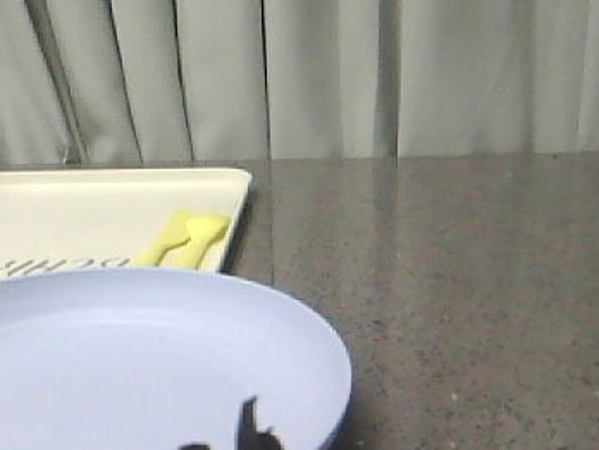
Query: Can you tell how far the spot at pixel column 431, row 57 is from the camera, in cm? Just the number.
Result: 73.5
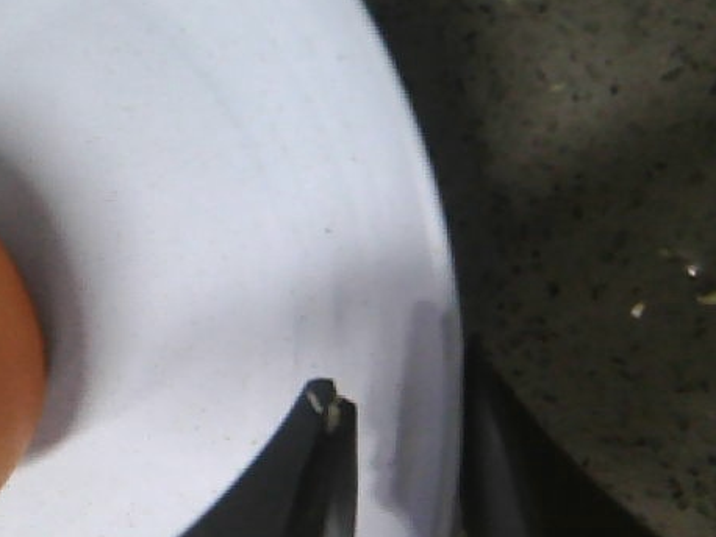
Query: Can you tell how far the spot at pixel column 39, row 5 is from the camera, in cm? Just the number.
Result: 15.6
